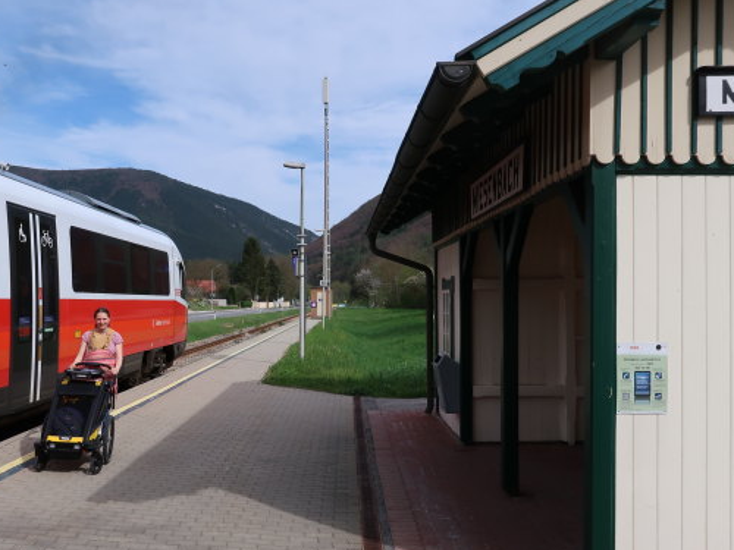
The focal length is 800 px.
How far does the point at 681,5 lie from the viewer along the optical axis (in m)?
4.67

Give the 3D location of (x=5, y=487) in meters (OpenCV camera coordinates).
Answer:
(-3.13, 1.84, 6.75)

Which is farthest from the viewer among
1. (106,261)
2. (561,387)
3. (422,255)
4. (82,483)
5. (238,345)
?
(422,255)

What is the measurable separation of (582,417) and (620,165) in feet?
15.6

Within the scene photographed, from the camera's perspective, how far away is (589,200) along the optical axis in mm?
4646

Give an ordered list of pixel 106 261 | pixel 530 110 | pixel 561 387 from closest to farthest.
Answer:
pixel 530 110
pixel 561 387
pixel 106 261

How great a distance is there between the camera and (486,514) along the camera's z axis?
20.4 feet

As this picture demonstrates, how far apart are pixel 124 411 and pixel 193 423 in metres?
1.52

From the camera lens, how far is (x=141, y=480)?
7.22 m

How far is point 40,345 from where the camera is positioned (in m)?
9.28

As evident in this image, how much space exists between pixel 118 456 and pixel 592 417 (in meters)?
5.49

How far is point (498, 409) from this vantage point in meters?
8.95

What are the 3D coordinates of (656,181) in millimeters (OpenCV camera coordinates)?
(1652, -534, 4666)

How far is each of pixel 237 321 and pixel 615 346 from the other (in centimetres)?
4940

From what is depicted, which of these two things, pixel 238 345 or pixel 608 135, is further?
pixel 238 345

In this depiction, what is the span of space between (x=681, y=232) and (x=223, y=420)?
760 cm

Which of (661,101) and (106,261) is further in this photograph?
(106,261)

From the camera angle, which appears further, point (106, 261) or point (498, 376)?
point (106, 261)

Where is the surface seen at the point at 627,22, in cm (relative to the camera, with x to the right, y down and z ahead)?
(140, -136, 443)

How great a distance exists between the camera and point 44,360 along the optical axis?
9406mm

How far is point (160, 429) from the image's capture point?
10.0 metres

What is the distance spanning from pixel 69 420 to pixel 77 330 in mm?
3527

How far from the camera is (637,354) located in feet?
15.2
